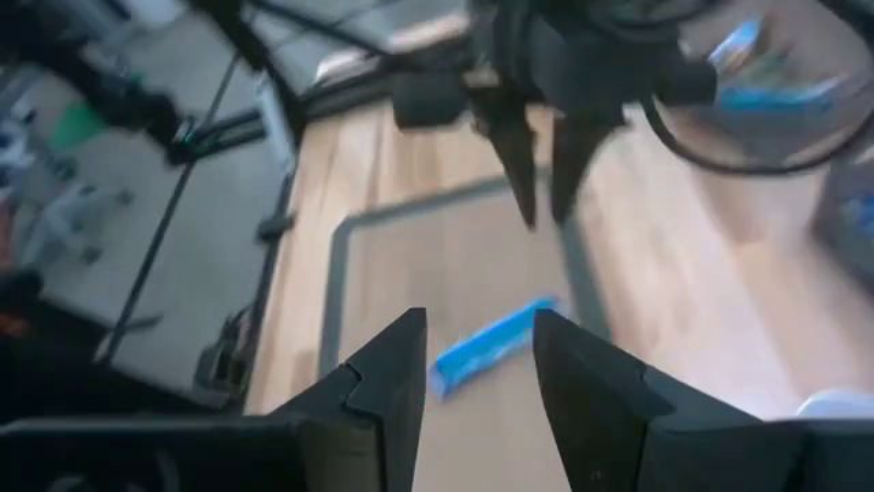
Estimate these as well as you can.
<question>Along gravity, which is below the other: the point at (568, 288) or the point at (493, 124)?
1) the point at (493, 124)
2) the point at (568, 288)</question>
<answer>2)</answer>
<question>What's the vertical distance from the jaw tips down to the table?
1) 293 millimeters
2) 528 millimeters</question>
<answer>1)</answer>
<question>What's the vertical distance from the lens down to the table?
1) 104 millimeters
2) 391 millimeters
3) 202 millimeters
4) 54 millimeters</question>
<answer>2)</answer>
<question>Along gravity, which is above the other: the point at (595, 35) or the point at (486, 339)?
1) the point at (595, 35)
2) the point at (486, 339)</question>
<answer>1)</answer>
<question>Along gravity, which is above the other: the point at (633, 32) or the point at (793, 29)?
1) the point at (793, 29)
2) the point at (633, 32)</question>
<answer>2)</answer>
